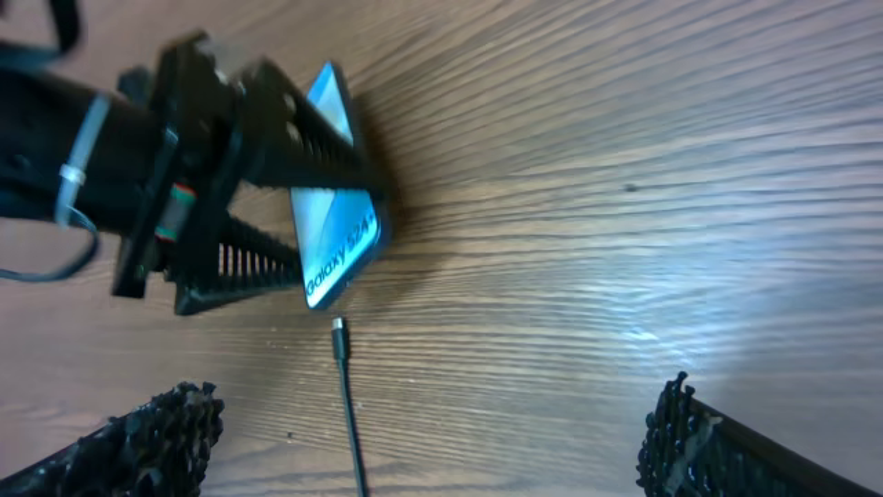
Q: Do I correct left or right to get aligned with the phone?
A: left
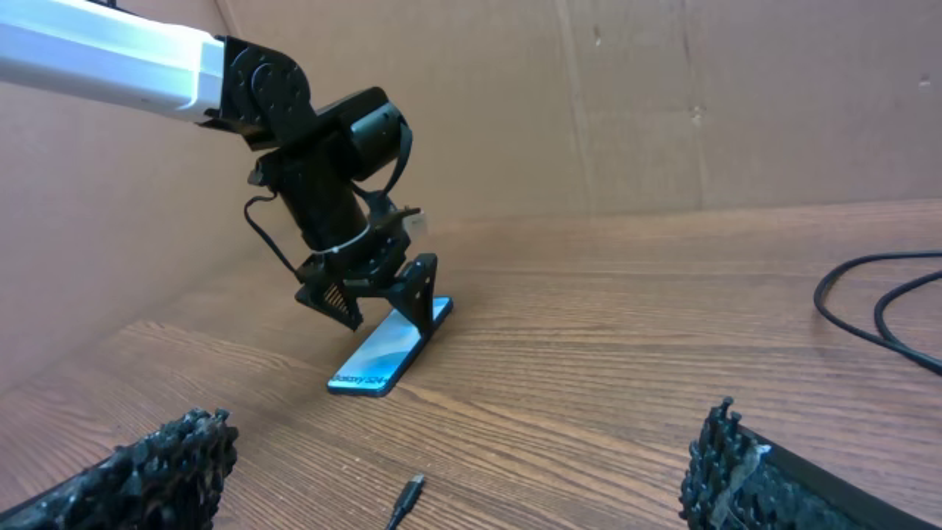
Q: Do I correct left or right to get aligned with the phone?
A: left
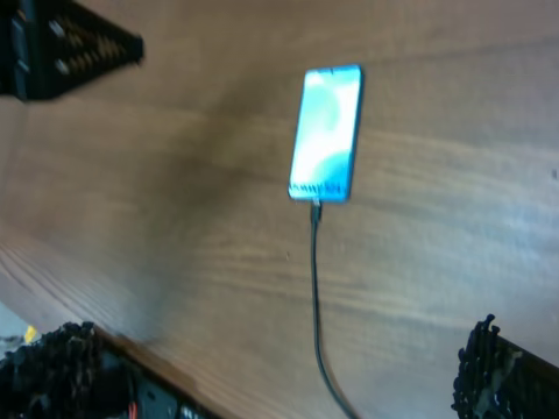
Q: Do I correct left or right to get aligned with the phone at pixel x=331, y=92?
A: right
